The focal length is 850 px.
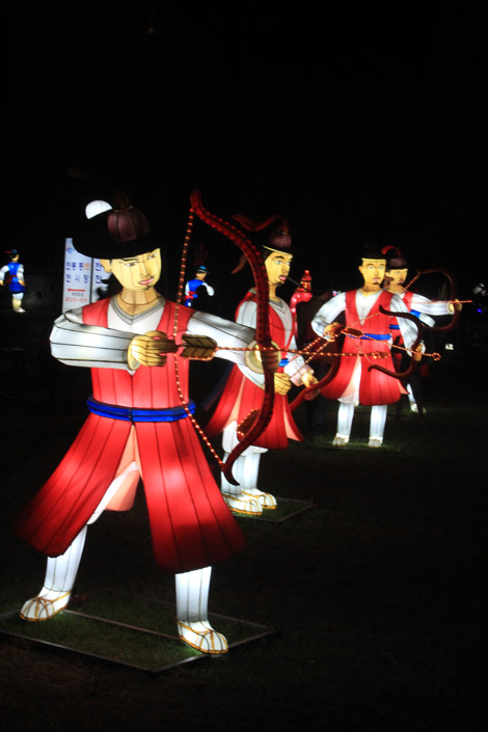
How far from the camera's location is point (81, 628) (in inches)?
141

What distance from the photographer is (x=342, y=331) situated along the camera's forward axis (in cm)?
620

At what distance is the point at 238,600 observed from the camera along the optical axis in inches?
157

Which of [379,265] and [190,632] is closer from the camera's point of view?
[190,632]

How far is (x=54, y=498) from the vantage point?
11.3ft

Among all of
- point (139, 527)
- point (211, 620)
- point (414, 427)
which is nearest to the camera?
point (211, 620)

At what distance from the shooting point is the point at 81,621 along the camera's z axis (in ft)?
12.0

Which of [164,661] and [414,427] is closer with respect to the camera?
[164,661]

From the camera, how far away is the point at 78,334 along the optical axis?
3.35 metres

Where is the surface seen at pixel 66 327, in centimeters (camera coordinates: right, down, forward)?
(-71, -15, 339)

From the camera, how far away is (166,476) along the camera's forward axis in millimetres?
3365

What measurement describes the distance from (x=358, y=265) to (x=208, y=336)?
174 inches

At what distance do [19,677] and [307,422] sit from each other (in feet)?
19.5

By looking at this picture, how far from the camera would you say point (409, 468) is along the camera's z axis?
712 cm

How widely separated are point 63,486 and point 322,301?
561 cm

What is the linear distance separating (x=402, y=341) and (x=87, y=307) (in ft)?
18.3

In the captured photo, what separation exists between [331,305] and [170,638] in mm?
4547

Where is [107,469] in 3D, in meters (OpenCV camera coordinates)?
(-0.55, 0.42, 3.40)

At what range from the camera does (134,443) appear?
353 centimetres

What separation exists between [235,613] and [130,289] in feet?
5.06

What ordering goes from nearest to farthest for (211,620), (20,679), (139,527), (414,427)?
(20,679), (211,620), (139,527), (414,427)

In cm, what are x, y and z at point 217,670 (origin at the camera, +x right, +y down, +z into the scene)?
(-10, 116, 325)
